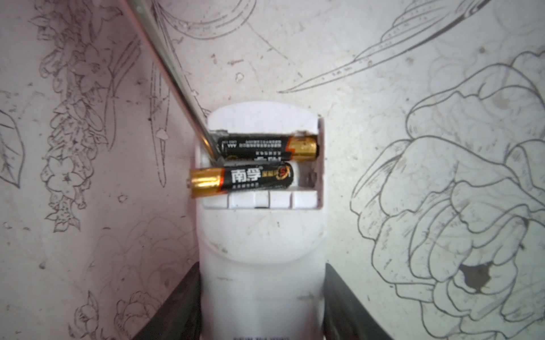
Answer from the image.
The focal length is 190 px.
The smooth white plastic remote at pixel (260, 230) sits 3.3cm from the gripper's fingertips.
